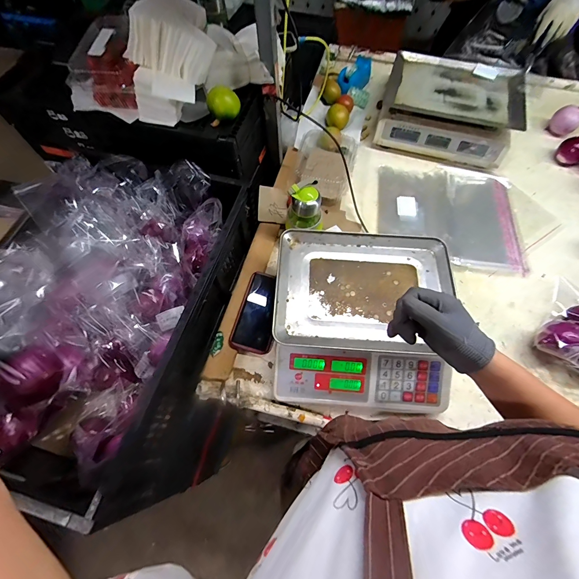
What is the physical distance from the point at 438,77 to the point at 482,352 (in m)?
0.859

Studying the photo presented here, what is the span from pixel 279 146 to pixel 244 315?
457 mm

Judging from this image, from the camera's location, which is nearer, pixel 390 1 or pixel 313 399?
pixel 313 399

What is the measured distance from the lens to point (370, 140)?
0.881 m

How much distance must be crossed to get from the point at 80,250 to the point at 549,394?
746 millimetres

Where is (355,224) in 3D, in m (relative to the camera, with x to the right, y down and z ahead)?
(0.166, -0.164, 0.755)

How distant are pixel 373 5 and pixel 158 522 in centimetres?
291.4

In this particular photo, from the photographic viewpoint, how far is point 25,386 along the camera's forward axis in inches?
13.92

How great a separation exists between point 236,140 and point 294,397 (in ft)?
1.659

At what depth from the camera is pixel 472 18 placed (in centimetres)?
99.9

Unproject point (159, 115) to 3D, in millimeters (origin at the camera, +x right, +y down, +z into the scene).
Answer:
(-254, -341, 588)

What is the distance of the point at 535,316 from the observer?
645mm

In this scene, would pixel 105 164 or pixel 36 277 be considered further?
pixel 105 164

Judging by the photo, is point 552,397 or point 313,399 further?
point 313,399

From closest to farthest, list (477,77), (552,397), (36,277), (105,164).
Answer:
(552,397), (36,277), (105,164), (477,77)

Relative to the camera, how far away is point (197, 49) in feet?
1.776

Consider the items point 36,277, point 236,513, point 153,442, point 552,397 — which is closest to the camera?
point 552,397

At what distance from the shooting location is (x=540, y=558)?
6.17 inches

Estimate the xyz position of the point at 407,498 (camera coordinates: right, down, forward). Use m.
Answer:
(0.077, 0.136, 0.196)

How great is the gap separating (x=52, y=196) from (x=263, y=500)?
47.21 inches

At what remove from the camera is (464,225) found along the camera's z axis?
753 millimetres

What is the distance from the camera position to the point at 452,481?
203 millimetres

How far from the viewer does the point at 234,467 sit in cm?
121.2
